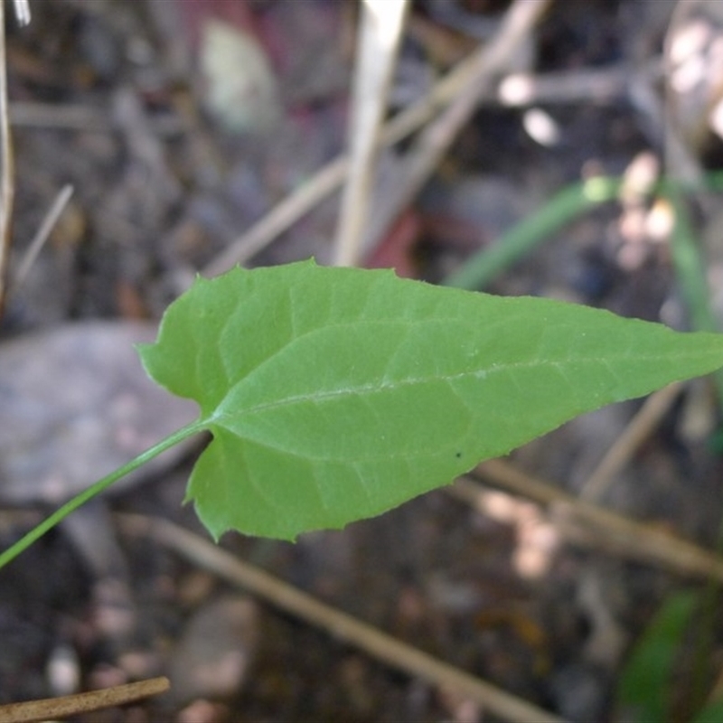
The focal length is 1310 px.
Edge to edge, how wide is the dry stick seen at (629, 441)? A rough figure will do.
approximately 3 mm

